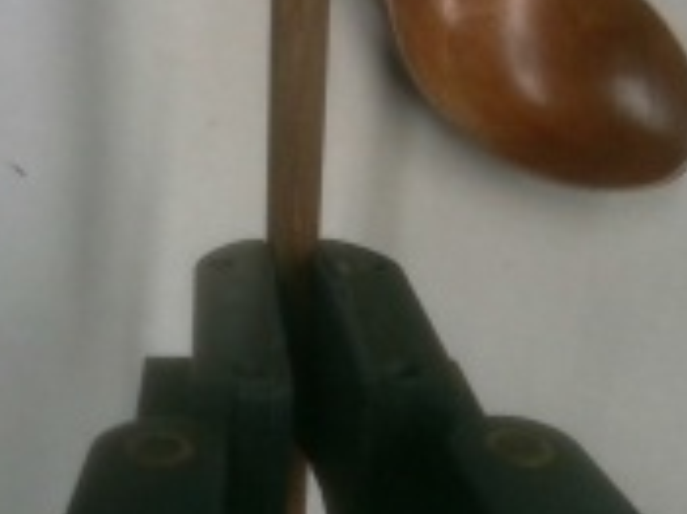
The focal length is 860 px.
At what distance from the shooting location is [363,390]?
71 millimetres

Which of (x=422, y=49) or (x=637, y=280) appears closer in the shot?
(x=422, y=49)

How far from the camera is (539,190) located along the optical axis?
0.18 m

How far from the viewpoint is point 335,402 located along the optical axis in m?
0.08

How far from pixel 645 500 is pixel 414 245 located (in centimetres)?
7.9

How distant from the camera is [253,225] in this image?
0.16 m

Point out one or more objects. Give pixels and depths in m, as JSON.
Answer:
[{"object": "brown wooden spoon", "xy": [539, 45], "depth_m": 0.156}, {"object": "thin wooden stick", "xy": [300, 13], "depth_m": 0.081}]

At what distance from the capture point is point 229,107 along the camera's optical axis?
15.9cm

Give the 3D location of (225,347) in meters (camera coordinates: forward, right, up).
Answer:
(0.075, -0.011, -0.008)

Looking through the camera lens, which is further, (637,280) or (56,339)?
(637,280)

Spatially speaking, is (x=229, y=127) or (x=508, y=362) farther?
(x=508, y=362)

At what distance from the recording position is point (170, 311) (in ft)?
0.53

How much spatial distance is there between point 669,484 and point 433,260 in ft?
0.25

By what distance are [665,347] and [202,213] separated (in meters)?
0.10

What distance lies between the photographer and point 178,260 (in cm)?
15.9

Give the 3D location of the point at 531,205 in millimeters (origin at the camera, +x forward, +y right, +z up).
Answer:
(180, 37, 10)

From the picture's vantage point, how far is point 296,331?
0.09 m
